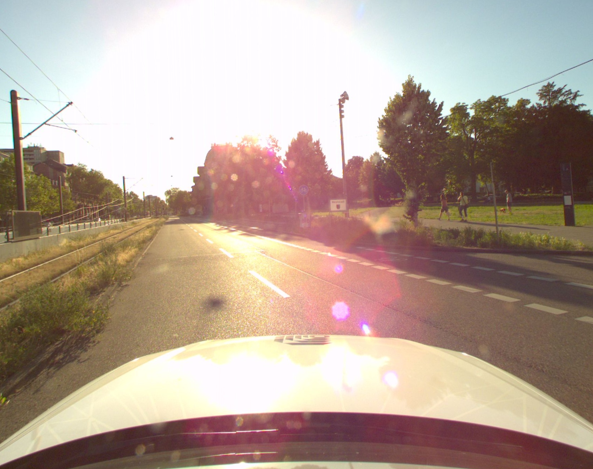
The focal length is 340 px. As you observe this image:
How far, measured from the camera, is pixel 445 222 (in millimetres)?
20106

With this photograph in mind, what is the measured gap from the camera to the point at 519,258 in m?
9.49

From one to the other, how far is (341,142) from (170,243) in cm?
2083

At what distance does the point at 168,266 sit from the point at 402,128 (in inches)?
455

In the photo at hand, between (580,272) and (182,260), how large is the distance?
1065 cm

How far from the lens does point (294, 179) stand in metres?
28.2

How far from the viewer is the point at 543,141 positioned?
40854mm

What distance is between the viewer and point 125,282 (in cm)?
803

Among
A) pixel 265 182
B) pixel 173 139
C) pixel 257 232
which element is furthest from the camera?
pixel 265 182

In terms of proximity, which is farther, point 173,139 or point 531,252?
point 173,139

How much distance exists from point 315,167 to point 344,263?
18.9m

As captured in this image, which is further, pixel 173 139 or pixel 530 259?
pixel 173 139

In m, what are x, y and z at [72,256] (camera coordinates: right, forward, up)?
(-9.25, 14.14, -0.86)

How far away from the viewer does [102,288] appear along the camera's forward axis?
23.3 ft

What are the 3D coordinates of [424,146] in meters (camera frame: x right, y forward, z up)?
(5.62, 14.64, 3.83)

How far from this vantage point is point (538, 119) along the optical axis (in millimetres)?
44206

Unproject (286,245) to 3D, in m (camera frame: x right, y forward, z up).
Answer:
(-0.43, 14.76, -0.46)

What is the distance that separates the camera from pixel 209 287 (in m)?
7.19

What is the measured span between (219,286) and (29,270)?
27.4ft

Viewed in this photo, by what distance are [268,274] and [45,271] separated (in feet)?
23.2

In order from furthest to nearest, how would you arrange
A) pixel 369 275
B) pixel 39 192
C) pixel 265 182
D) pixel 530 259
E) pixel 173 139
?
pixel 39 192 → pixel 265 182 → pixel 173 139 → pixel 530 259 → pixel 369 275

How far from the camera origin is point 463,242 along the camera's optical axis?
40.3 feet

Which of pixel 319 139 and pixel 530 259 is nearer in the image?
pixel 530 259
